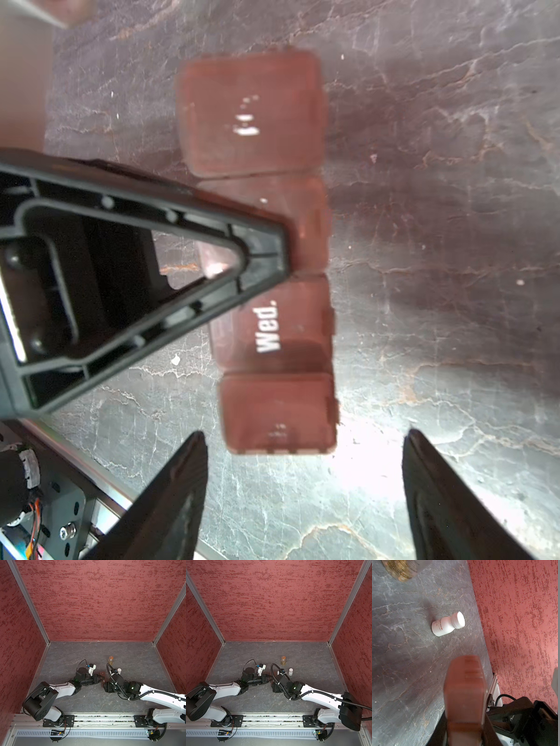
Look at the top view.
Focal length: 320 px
**Does the hand's line of travel pass the containers @ [279, 329] at a distance of 10 millimeters or less? Format: JSON**
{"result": false}

**With 40 millimeters more along my pointing direction, would I still be short of the containers @ [279, 329]? Format: JSON**
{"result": false}

